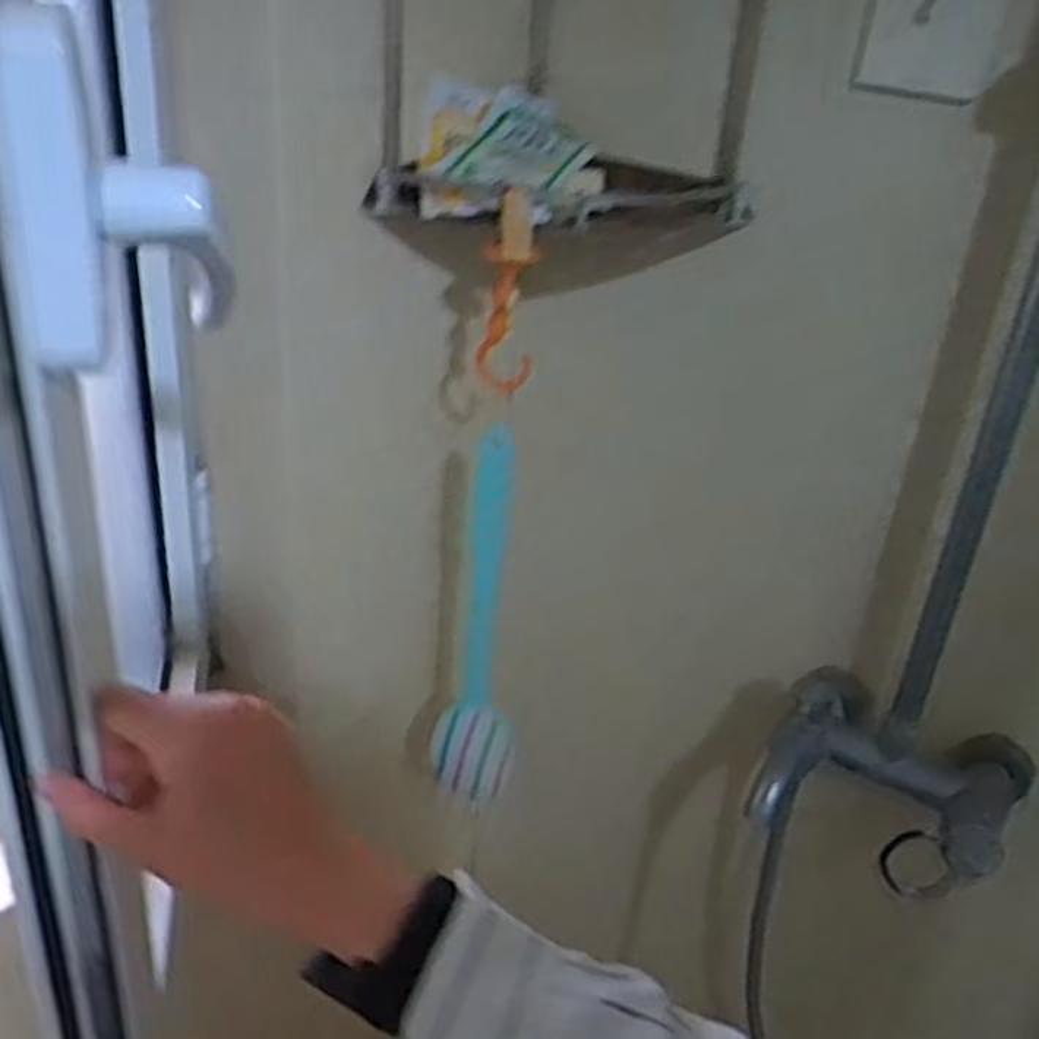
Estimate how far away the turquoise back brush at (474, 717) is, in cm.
93.3
